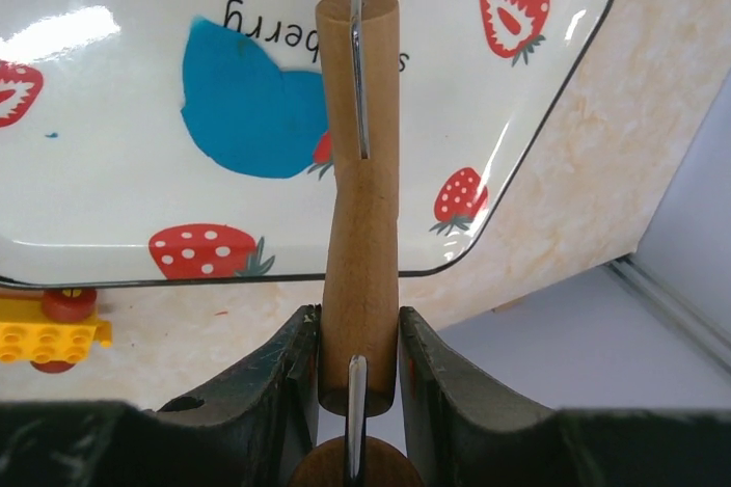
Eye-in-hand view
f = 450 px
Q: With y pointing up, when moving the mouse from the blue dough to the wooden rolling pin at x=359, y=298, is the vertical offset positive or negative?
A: negative
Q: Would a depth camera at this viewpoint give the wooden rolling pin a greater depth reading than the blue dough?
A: no
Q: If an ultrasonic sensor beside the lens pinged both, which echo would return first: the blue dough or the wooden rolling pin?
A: the wooden rolling pin
